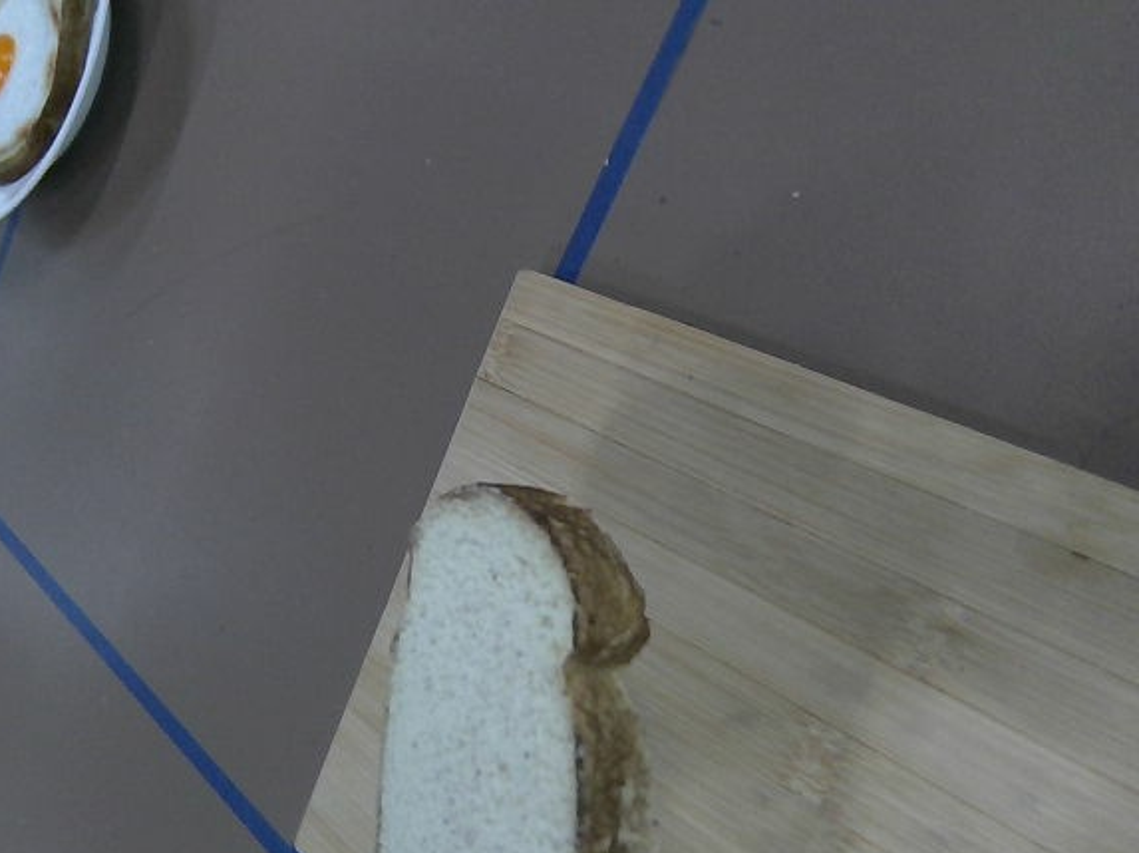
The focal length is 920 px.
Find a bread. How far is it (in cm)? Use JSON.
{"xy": [513, 824], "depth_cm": 15.3}
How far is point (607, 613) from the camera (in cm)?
15.7
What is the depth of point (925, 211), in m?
0.269
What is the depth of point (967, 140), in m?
0.264
